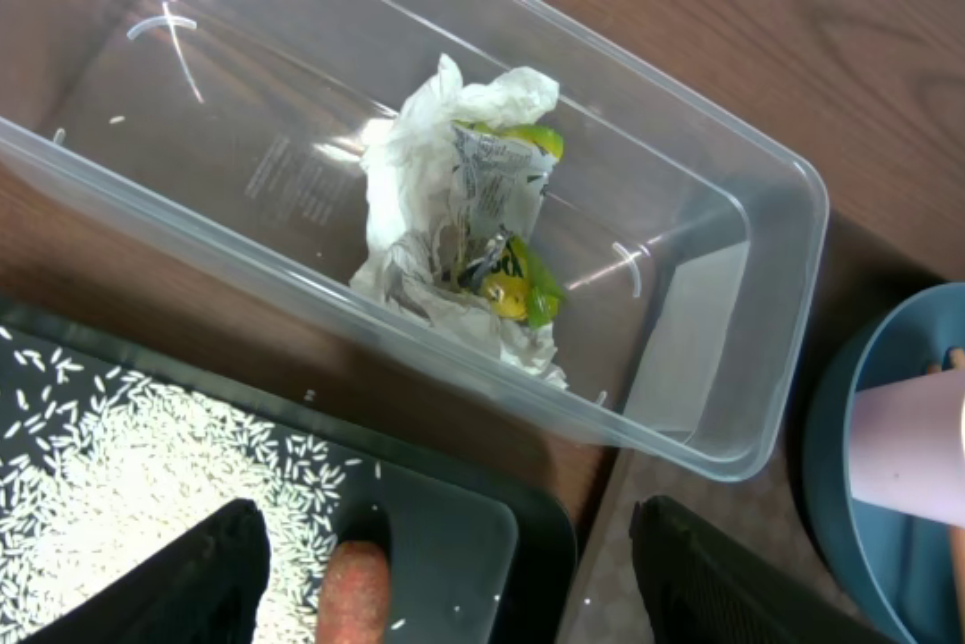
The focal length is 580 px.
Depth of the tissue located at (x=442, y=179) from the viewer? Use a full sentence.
The camera sees the tissue located at (x=442, y=179) at a depth of 242 millimeters.

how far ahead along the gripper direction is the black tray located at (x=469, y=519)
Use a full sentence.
The forward distance from the fingertips along the approach axis to the black tray located at (x=469, y=519) is 126 millimeters.

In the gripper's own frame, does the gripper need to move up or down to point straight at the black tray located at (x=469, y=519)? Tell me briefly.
You'd move down.

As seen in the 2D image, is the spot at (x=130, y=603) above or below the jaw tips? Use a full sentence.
In the 2D image, the spot at (x=130, y=603) is below the jaw tips.

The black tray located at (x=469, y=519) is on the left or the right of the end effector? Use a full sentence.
The lateral correction needed for the black tray located at (x=469, y=519) is to the right.

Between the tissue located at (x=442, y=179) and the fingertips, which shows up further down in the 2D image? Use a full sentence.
In the 2D image, the fingertips appear further down.

